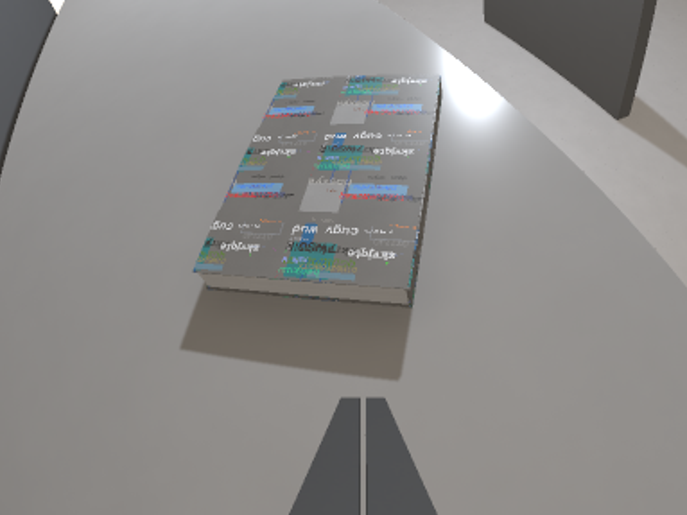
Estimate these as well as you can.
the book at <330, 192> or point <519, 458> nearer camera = Point <519, 458>
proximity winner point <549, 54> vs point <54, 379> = Point <54, 379>
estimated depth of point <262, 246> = 315 millimetres
